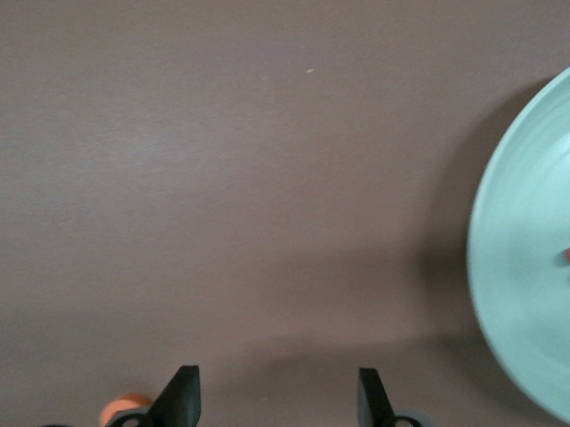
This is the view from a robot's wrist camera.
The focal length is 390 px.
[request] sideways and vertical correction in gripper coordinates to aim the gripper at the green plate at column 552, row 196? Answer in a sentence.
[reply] Aligning the claw with the green plate at column 552, row 196 in the tool frame takes 14.0cm to the right and 8.0cm up.
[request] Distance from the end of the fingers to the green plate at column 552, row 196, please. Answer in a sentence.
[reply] The gap from the gripper tips to the green plate is around 16.8cm.
